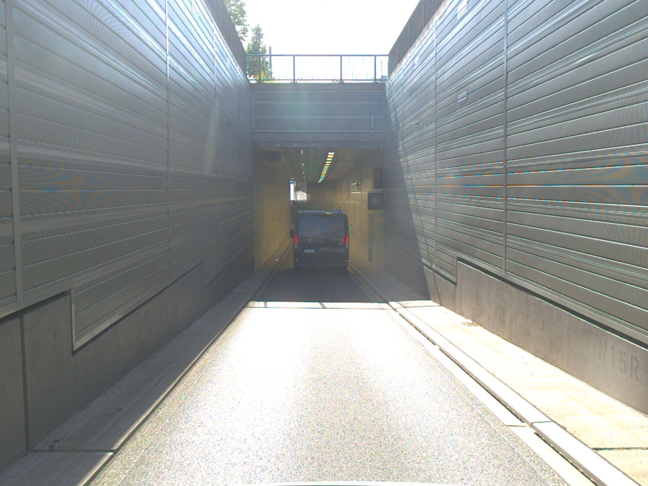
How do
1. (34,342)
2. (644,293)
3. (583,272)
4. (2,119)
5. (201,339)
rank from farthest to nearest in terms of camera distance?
(201,339), (583,272), (644,293), (34,342), (2,119)

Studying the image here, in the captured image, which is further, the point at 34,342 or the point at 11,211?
the point at 34,342

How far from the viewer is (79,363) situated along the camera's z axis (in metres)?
5.43

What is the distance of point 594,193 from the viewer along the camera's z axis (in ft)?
21.9

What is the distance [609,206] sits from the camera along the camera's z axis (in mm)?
6322

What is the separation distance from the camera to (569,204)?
23.9ft

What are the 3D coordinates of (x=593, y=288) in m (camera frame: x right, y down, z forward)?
(2.75, 0.44, 6.68)

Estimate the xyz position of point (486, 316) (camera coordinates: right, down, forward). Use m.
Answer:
(2.67, 1.15, 10.78)

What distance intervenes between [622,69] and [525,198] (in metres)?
2.86

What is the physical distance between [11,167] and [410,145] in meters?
14.9

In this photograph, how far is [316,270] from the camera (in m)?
25.0

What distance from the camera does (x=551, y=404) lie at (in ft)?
19.6

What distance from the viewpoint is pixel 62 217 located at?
519 cm

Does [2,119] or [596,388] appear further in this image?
[596,388]

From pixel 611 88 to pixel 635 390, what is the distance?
107 inches

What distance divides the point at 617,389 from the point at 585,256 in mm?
1375

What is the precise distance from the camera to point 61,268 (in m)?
5.20

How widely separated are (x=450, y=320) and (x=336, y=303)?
11.2 ft

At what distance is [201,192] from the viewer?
12.1 metres

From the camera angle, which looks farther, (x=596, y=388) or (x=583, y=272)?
(x=583, y=272)

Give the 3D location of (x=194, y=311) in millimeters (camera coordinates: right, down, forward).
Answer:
(-2234, 1131, 11296)

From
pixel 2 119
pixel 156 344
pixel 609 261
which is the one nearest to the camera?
pixel 2 119

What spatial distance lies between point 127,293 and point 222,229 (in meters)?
7.86
